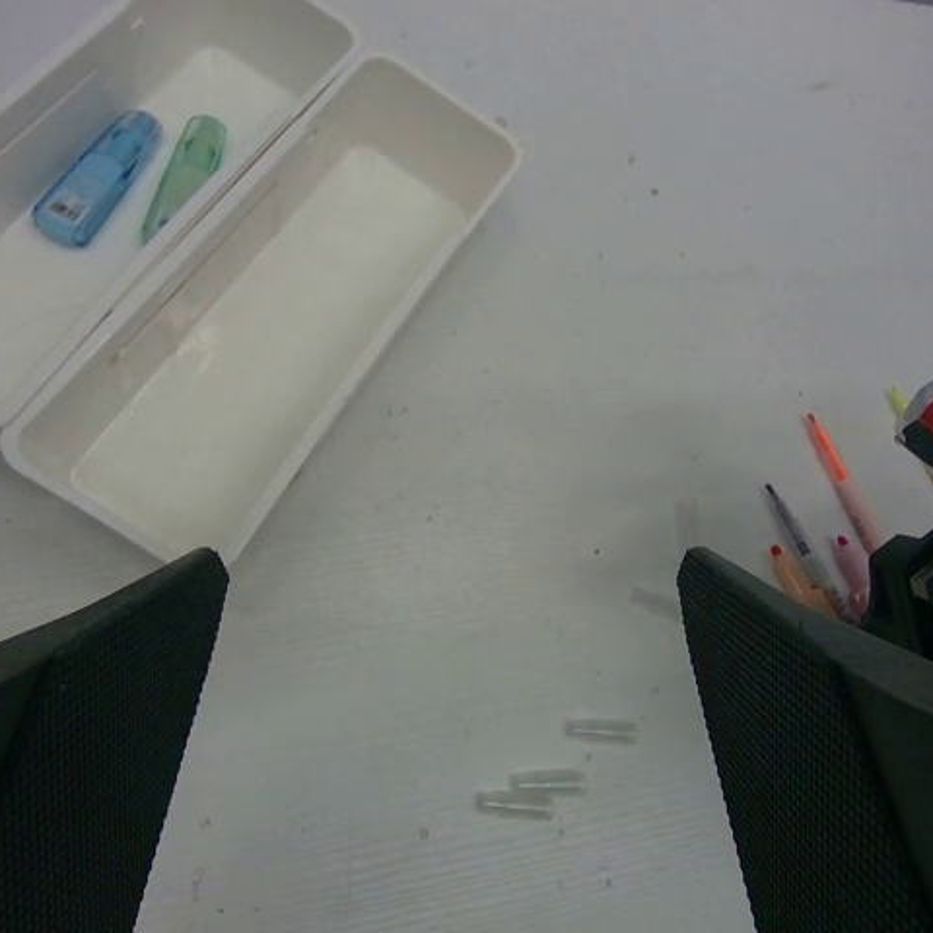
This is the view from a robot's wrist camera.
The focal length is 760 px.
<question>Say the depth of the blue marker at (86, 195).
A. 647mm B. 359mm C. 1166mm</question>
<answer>B.</answer>
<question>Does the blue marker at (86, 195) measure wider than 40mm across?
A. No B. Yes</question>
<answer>A.</answer>
